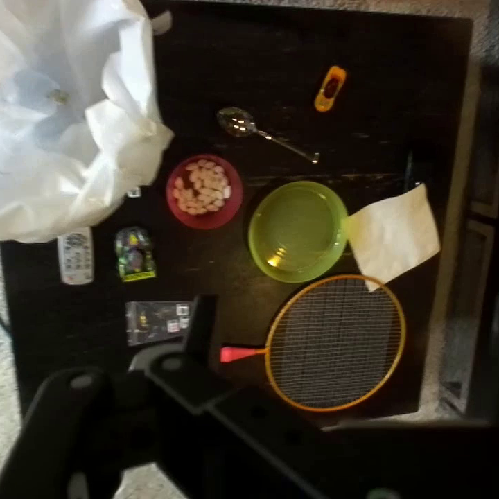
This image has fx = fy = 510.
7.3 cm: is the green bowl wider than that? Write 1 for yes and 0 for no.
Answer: 1
